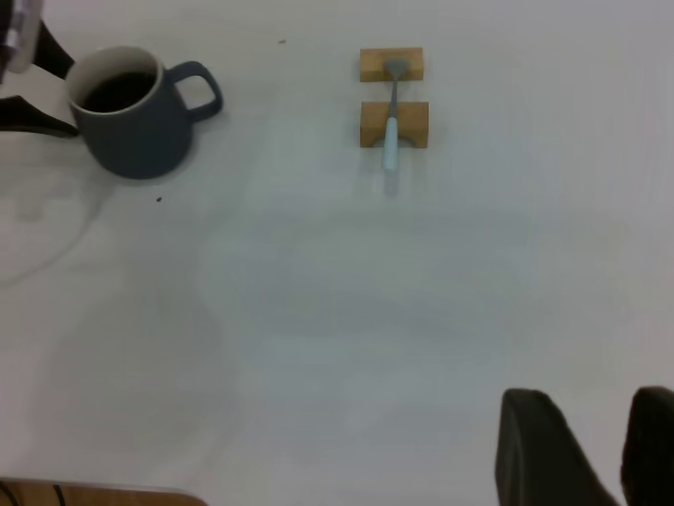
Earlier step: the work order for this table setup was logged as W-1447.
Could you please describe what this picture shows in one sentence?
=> A pale, shiny tabletop holds a dark mug at the upper left and a spoon-like utensil with a light blue handle resting on a small wooden stand, with black gripper fingers visible at the left and lower right edges.
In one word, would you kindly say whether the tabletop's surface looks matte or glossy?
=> Glossy
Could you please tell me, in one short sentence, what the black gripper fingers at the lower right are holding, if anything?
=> They are not holding anything.
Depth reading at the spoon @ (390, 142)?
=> 52.7 cm.
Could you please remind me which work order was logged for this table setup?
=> Work order W-1447
